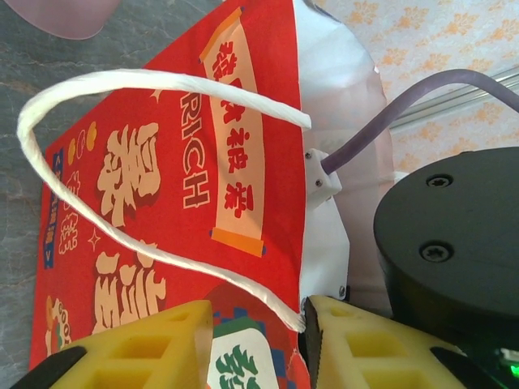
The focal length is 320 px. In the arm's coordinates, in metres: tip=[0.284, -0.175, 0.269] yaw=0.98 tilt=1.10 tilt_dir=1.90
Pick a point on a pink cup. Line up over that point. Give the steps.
Pink cup: pixel (69, 19)
Spot straight below the gripper: (259, 313)
Gap right in the picture ≈ -0.021 m
Gap up in the picture ≈ 0.266 m
Picture right, in the arm's axes = (cos(yaw), sin(yaw)) = (cos(0.98), sin(0.98)) = (0.557, 0.830)
Picture up, in the arm's axes = (-sin(yaw), cos(yaw)) = (-0.830, 0.557)
Move = gap right · picture right + gap up · picture up = -0.021 · (0.557, 0.830) + 0.266 · (-0.830, 0.557) = (-0.232, 0.131) m
New position = tip + move = (0.284, -0.175) + (-0.232, 0.131) = (0.052, -0.044) m
Distance to move = √((-0.232)² + 0.131²) = 0.266 m
Already lined up (within 0.02 m)? 0.266 ≥ 0.02, so no
